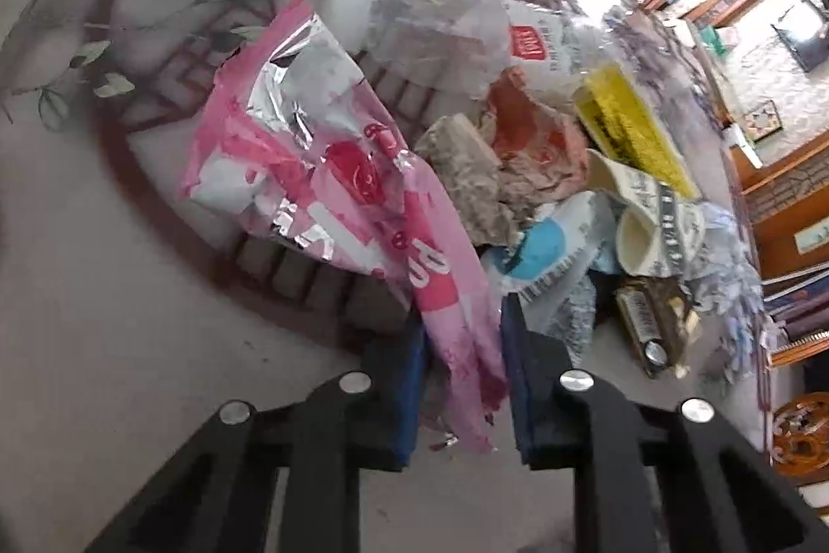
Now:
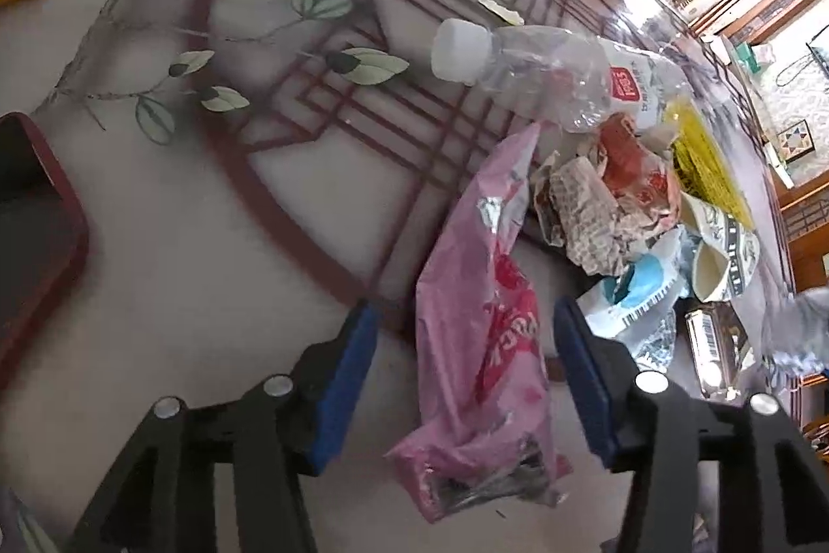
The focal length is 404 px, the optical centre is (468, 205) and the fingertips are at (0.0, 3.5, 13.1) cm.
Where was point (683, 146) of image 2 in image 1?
[613, 112]
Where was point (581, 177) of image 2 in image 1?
[457, 137]
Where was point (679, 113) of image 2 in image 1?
[607, 77]
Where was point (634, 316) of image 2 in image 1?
[534, 290]
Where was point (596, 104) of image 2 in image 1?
[495, 65]
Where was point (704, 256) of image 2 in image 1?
[630, 227]
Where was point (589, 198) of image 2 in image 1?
[465, 159]
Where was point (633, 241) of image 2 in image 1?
[534, 207]
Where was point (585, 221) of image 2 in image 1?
[462, 185]
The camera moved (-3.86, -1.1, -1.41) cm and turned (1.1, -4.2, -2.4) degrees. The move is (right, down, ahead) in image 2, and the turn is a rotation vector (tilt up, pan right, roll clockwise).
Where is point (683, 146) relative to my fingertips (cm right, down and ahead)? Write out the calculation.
Same point in image 1: (613, 112)
Lens distortion: too large to triangulate
Estimated depth ≈ 26.3 cm
Right of the camera ≈ 15.8 cm
Down from the camera ≈ -4.3 cm
Offset = (right, down, depth) − fingertips = (15.8, -4.3, 26.3) − (0.0, 3.5, 13.1) = (15.8, -7.8, 13.2) cm
Between the fingers? no
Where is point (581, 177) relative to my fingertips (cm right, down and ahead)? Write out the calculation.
Same point in image 1: (457, 137)
Lens distortion: small
Without the rotation = (457, 137) rotated by (-1.1, 4.2, 2.4) degrees = (489, 145)
Parallax in x = 489 − 581 = -92 px
Pixels from centre = 489 − 468 = 21 px
Depth = (focal length × move right − pixels from centre × move ahead) / parallax = (404 × (-3.86) − 21 × (-1.41)) / (-92) = (-1559.44 − (-29.61)) / (-92) = -1529.83 / (-92) = 16.6 cm
Right of the camera ≈ 4.8 cm
Down from the camera ≈ -1.2 cm
Offset = (right, down, depth) − fingertips = (4.8, -1.2, 16.6) − (0.0, 3.5, 13.1) = (4.8, -4.7, 3.5) cm
Between the fingers? no
